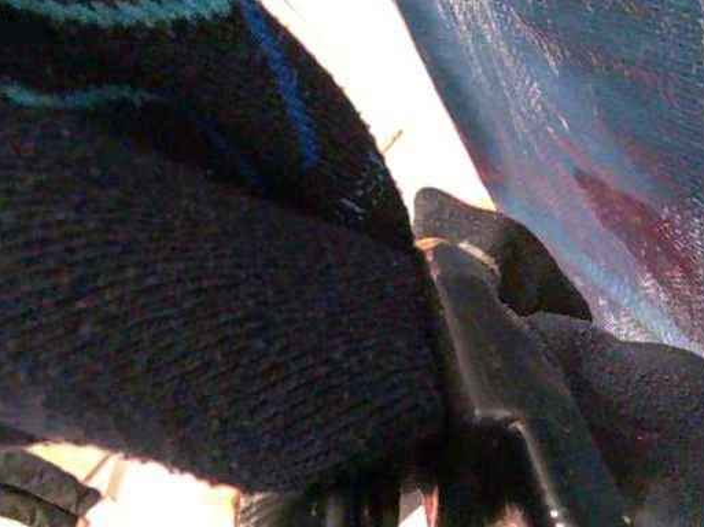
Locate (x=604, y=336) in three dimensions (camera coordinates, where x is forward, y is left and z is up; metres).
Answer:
(0.104, -0.048, -0.014)

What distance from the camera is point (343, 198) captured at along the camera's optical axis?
6.2cm

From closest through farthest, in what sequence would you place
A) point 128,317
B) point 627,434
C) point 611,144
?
point 128,317 → point 627,434 → point 611,144

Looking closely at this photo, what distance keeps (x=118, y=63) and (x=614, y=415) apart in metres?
0.090

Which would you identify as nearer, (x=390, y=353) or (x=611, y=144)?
(x=390, y=353)

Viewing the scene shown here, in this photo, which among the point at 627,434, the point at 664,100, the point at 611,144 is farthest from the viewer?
the point at 611,144

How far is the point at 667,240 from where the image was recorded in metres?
0.194

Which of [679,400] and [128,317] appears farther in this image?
[679,400]

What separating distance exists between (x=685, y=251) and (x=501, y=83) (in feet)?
0.331

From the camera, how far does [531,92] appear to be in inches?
8.40

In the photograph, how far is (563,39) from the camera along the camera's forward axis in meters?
0.161

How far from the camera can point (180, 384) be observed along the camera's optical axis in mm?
49

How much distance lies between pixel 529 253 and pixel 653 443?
59mm

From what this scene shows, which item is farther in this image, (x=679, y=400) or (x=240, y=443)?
(x=679, y=400)

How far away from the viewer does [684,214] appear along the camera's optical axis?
0.171 meters

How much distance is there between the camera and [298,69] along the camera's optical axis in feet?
0.191

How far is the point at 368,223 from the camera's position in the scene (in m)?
0.066

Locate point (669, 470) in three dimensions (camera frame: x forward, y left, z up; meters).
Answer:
(0.095, -0.055, -0.036)

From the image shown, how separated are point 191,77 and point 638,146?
151 mm

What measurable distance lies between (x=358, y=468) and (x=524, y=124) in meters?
0.220

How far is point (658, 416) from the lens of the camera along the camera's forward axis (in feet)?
0.311

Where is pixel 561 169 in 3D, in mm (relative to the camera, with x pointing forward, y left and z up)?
(241, -91, 41)
